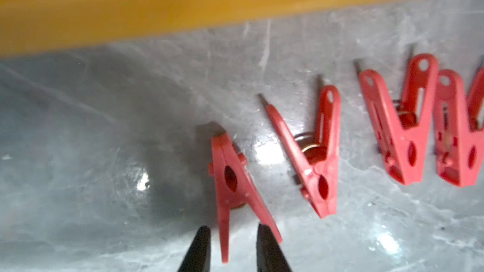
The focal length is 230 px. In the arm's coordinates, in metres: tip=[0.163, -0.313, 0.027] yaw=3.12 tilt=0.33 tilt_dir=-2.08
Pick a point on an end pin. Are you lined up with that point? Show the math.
End pin: pixel (229, 181)
Where the gripper would land: (232, 211)
Error right in the picture: about -0.002 m
Error up in the picture: about 0.020 m
Picture right, in the arm's axes = (cos(yaw), sin(yaw)) = (cos(3.12), sin(3.12)) = (-1.000, 0.022)
Picture up, in the arm's axes = (-sin(yaw), cos(yaw)) = (-0.022, -1.000)
Move = error right * picture right + error up * picture up = -0.002 * (-1.000, 0.022) + 0.020 * (-0.022, -1.000) = (0.002, -0.020) m
Target = tip + move = (0.163, -0.313) + (0.002, -0.020) = (0.165, -0.333) m
Length of the move = sqrt(0.002^2 + (-0.020)^2) = 0.02010 m
Lined up (within 0.02 m)? 0.02010 >= 0.02, so no
